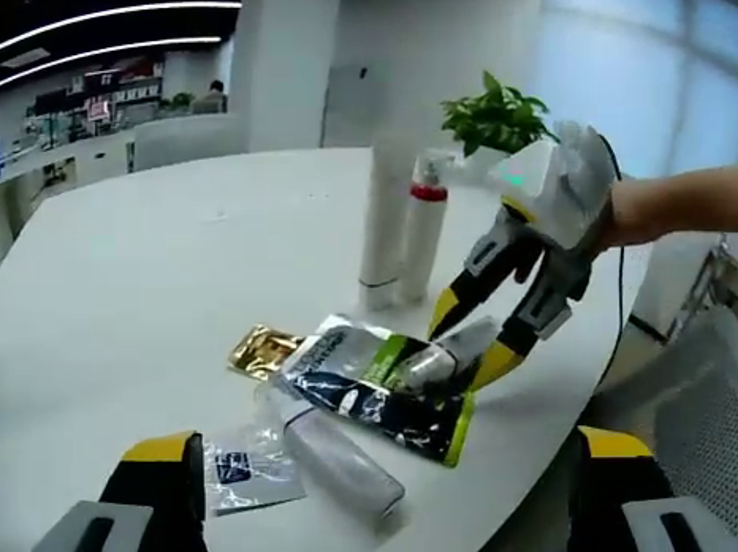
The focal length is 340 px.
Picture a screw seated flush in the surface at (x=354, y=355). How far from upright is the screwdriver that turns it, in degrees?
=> 1
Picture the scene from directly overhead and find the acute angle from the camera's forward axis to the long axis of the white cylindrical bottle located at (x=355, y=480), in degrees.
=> 47
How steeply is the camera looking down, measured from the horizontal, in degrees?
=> 30
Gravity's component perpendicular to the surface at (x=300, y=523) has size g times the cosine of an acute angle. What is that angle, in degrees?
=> 0
